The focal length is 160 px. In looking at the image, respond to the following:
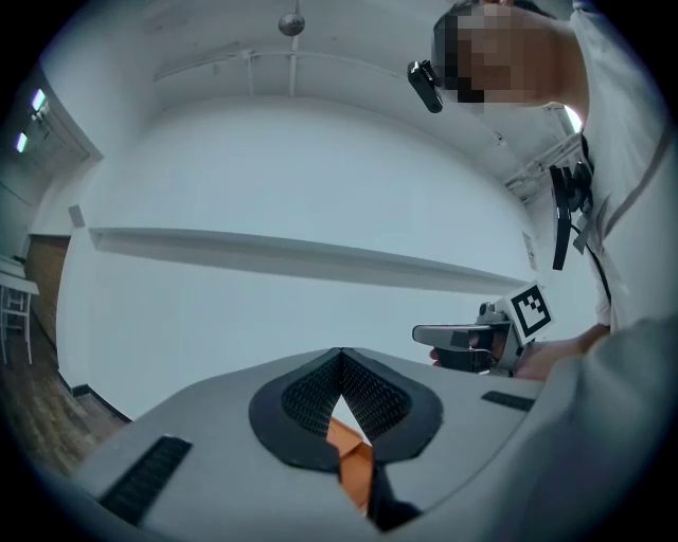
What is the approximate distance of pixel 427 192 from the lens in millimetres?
1041

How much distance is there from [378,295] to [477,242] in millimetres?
964

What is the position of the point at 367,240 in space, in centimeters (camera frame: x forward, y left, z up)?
(84.9, -14.1, 16.2)

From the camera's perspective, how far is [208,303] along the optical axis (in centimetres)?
75.9

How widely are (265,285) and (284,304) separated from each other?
0.15 m

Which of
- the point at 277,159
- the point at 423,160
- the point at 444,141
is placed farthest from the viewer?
the point at 444,141

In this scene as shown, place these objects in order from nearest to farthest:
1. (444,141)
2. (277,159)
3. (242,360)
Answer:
(242,360) < (277,159) < (444,141)

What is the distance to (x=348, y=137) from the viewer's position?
3.357 feet

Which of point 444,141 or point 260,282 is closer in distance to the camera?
point 260,282

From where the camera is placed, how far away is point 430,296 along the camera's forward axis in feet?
3.48

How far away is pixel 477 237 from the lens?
1080mm

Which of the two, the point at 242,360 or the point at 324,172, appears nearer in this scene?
the point at 242,360

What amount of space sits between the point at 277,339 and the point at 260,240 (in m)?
0.55

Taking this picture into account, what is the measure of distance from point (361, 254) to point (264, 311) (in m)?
0.64

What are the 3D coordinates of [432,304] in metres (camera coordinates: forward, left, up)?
(1.056, -0.666, -0.246)

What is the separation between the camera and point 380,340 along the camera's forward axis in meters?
0.93

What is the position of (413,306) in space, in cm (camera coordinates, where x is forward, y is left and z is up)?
(101.7, -49.4, -24.4)

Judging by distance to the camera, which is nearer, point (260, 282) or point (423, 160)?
point (260, 282)

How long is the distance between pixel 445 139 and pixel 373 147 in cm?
120.9

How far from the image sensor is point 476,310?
3.783ft

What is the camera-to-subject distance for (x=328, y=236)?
31.87 inches

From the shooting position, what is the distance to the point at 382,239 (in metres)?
0.87

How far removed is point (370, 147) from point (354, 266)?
0.93 m
